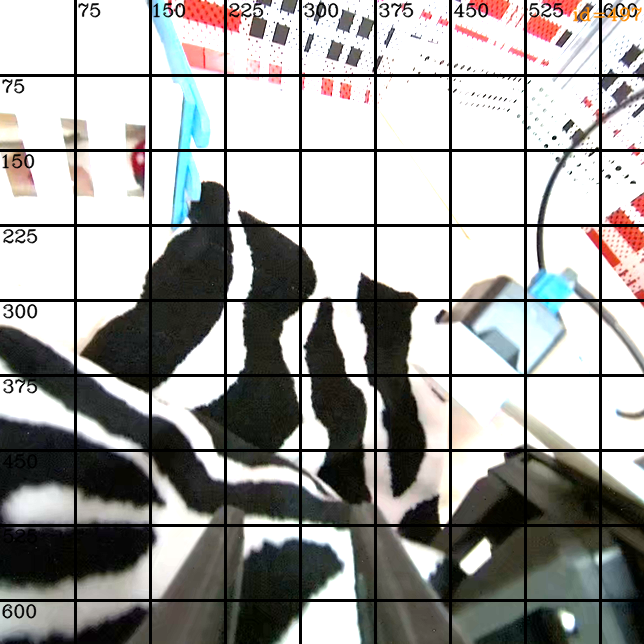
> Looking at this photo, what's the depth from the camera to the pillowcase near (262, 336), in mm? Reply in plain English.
The distance between the lens and the pillowcase near (262, 336) is 249 millimeters.
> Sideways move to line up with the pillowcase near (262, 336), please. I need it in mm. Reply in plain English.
For the fingers to line up with the pillowcase near (262, 336), the hand should shift 20 millimeters to the left.
